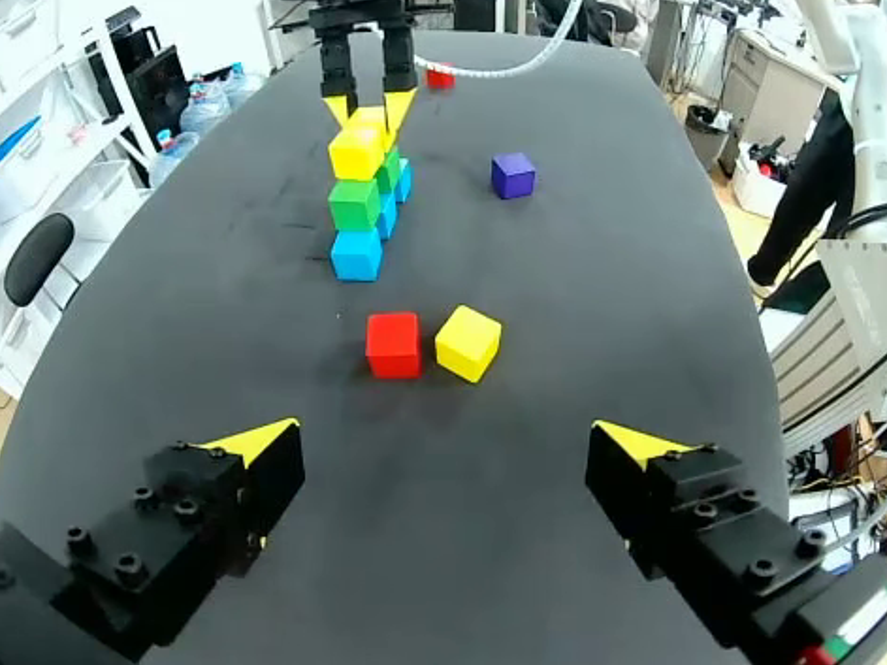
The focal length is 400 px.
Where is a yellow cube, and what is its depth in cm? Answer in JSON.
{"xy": [466, 343], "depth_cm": 23.5}
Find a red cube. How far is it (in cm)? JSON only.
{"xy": [394, 340], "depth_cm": 24.0}
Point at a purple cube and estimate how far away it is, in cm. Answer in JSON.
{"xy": [511, 168], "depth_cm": 34.4}
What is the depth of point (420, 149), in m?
0.423
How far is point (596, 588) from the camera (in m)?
0.159
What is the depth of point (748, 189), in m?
1.417
